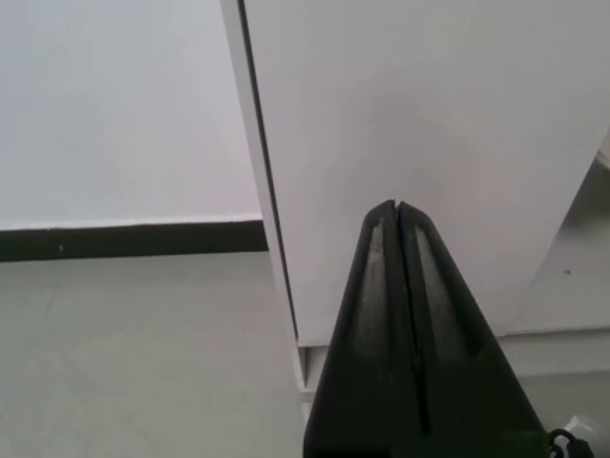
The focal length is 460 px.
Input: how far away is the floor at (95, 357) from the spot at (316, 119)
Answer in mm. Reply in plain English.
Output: Going straight from the spot at (316, 119) to the floor at (95, 357) covers 580 mm.
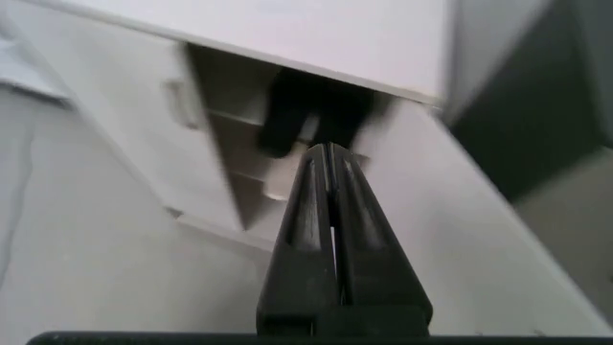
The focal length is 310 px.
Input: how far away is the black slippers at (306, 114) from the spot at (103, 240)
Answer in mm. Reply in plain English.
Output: Going straight from the spot at (103, 240) to the black slippers at (306, 114) covers 921 mm.
